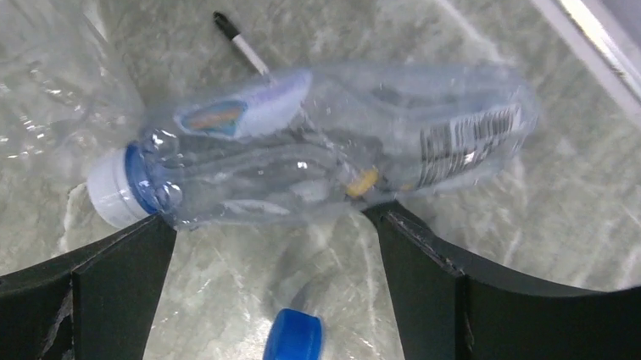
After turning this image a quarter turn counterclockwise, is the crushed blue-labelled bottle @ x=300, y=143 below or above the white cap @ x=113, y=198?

above

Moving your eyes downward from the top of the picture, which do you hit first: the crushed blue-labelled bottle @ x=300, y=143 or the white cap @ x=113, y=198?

the crushed blue-labelled bottle

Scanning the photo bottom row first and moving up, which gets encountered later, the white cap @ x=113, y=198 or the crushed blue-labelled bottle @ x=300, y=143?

the crushed blue-labelled bottle

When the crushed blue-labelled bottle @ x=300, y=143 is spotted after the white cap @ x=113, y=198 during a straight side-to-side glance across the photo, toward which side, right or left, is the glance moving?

right

